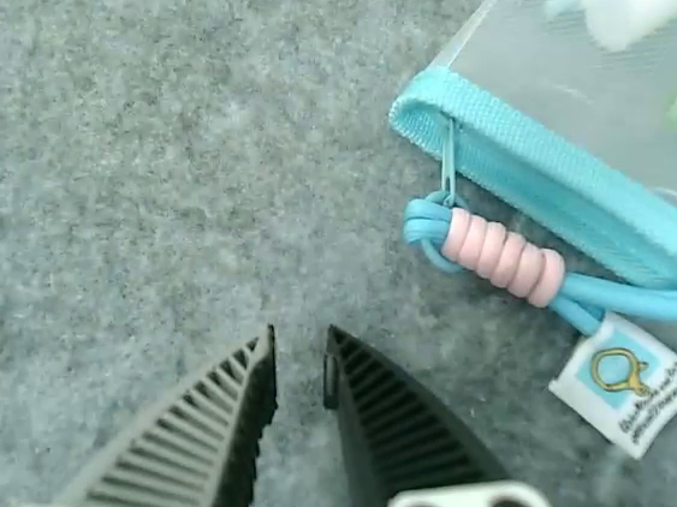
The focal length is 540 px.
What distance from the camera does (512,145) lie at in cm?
14.1

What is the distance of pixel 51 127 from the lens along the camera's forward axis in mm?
174

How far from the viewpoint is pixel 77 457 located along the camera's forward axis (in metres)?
0.144

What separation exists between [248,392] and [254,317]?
0.050 m

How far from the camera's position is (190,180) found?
0.167 m

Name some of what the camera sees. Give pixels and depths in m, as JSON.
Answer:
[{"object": "white tag", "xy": [625, 383], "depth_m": 0.145}]

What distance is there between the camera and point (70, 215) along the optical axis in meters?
0.165

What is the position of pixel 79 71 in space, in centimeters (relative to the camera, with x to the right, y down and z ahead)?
(-8.5, -6.0, 18.0)

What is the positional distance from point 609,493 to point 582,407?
0.022 m

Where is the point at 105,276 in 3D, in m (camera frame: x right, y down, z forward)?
(-0.068, 0.007, 0.159)

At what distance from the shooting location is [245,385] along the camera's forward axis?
0.107 metres

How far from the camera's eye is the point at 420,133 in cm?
16.4

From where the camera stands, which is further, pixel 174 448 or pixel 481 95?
pixel 481 95

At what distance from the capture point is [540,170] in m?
0.141

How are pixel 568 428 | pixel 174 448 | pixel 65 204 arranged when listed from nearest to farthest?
pixel 174 448 < pixel 568 428 < pixel 65 204

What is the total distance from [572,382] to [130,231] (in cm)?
13.3

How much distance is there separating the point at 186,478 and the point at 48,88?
0.147m

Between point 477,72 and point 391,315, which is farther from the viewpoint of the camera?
point 477,72
